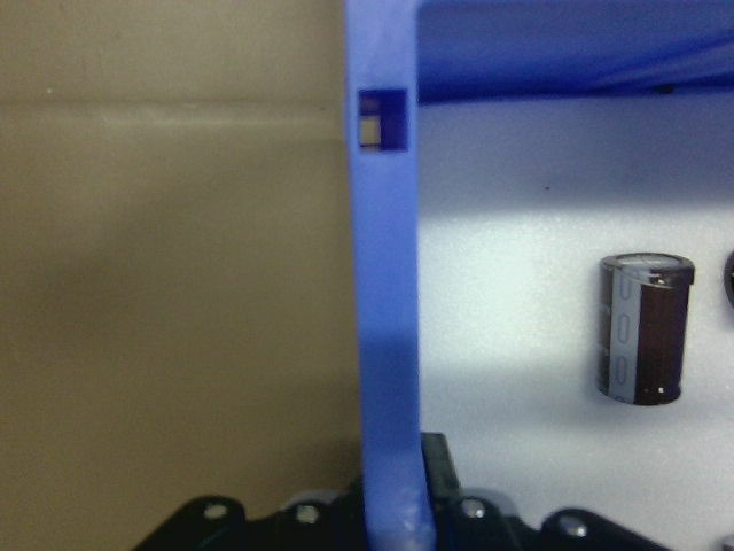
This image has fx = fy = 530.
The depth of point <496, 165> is 8.1 inches.
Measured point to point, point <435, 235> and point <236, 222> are 3.4 inches apart.
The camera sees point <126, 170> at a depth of 8.8 inches.
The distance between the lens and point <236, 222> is 9.1 inches.
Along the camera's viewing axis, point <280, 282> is 9.3 inches out.
